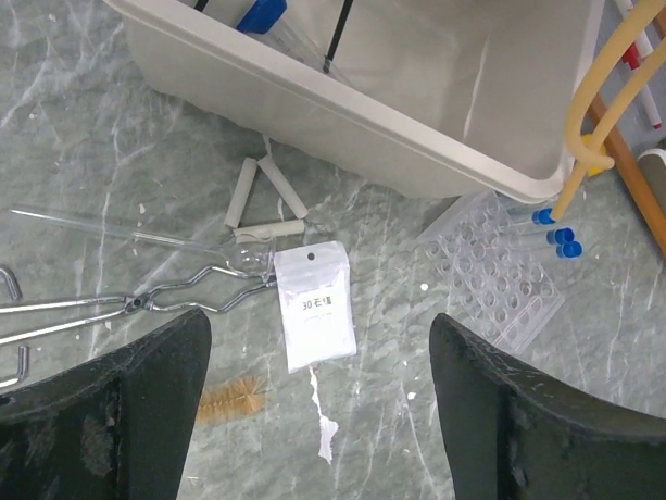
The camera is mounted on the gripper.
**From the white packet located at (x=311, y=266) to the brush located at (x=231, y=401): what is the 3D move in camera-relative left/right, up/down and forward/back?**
left: 0.055 m / down: 0.095 m / back: 0.023 m

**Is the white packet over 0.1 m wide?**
nope

